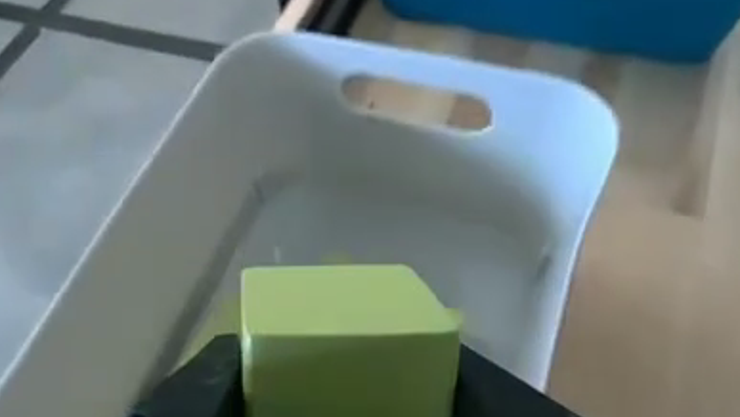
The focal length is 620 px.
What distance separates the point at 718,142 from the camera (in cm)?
30.1

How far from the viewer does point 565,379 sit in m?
0.24

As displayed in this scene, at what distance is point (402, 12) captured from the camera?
0.36m

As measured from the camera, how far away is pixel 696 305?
25.3 cm

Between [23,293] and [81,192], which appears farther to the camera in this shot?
[81,192]

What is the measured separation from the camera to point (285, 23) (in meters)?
0.35

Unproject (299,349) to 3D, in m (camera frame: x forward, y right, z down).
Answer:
(0.082, -0.010, 0.019)

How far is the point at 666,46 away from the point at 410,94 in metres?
0.12

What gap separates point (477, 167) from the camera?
249mm

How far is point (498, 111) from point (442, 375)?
155mm

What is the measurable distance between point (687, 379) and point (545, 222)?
2.93 inches

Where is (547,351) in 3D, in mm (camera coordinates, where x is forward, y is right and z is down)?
(191, 52, 43)

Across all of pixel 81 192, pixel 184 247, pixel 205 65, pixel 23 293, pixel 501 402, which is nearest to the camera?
pixel 501 402

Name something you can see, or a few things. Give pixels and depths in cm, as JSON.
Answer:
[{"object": "yellow-green cube", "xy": [347, 391], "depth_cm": 8.4}]

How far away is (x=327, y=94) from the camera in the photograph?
248 millimetres

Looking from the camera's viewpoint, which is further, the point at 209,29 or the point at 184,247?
the point at 209,29

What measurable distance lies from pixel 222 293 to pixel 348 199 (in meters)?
0.07

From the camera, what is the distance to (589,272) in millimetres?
263
